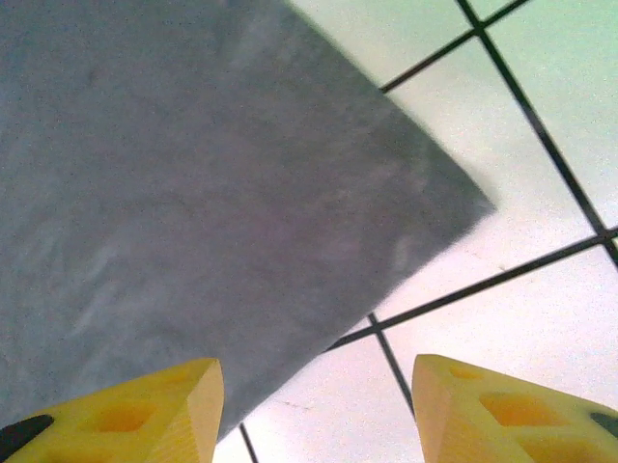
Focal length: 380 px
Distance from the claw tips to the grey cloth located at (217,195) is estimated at 15.2 cm.
